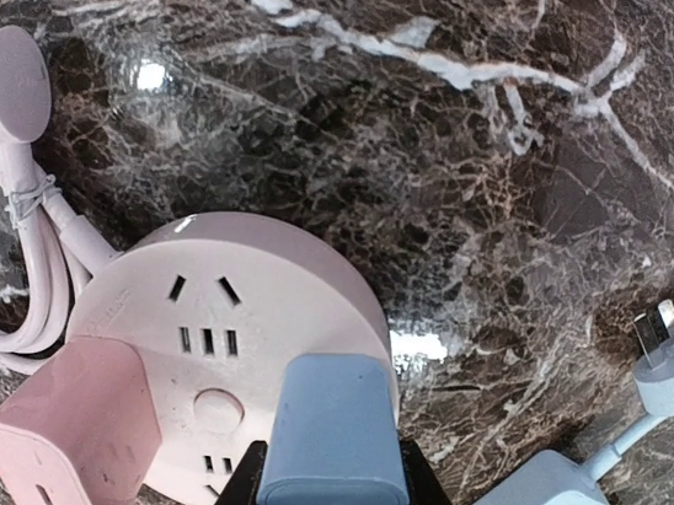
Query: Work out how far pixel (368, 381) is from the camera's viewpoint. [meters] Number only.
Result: 0.093
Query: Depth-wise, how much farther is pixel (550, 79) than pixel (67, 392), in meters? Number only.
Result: 0.026
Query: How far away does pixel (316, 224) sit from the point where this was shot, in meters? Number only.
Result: 0.122
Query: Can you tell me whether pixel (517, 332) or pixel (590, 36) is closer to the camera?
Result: pixel (590, 36)
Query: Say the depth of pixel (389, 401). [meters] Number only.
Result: 0.088
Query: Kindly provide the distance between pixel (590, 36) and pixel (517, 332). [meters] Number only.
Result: 0.098
